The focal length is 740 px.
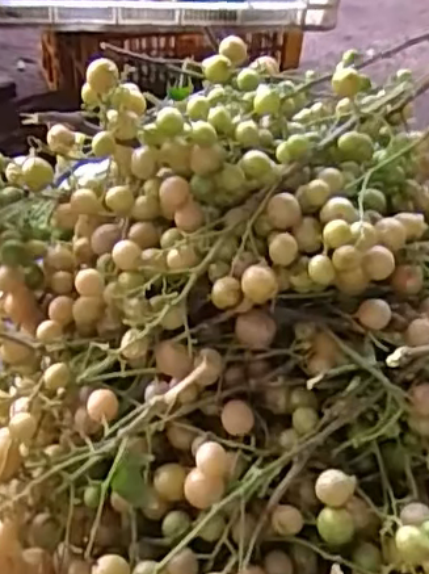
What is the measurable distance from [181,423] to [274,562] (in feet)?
0.27

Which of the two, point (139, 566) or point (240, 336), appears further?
point (240, 336)

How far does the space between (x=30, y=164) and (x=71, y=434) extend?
147mm

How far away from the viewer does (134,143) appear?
0.42 meters

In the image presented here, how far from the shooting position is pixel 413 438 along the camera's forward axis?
404 millimetres

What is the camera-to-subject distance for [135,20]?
1.12 metres

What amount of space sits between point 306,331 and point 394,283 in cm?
5.5

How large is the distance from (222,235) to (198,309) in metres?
0.05

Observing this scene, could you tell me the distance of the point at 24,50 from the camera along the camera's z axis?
200.7 cm

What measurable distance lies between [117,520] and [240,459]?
0.237ft

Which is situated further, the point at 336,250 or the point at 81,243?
the point at 81,243

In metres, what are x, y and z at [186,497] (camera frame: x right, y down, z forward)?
(-0.014, 0.103, 0.382)

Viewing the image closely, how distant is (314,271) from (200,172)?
0.269 ft

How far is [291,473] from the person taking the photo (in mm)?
387

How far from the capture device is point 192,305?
0.43 meters

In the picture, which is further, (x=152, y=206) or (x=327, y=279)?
(x=152, y=206)

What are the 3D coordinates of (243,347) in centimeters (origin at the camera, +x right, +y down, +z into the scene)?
(1.6, 3.2, 41.9)

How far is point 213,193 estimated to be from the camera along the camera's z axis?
1.332 feet

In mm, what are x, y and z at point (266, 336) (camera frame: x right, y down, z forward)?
(28, 26, 412)

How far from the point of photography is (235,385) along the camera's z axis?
1.338ft

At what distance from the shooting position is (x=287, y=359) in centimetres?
42.1
